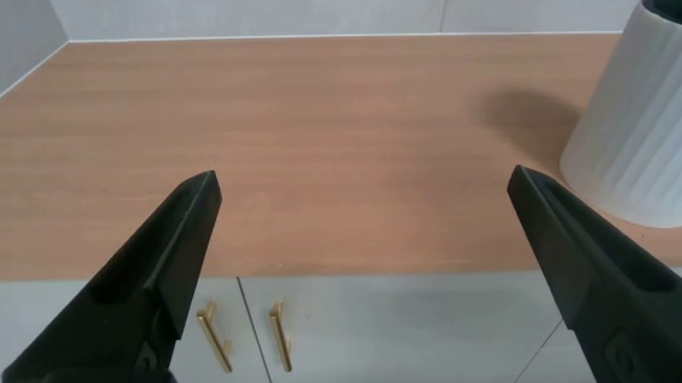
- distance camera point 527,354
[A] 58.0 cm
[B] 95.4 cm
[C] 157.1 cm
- A
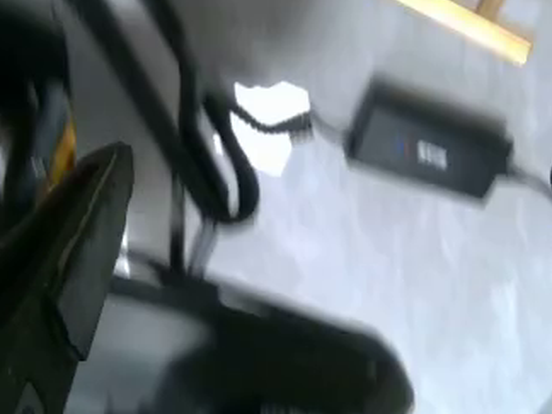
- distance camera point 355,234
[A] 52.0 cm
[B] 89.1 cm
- B
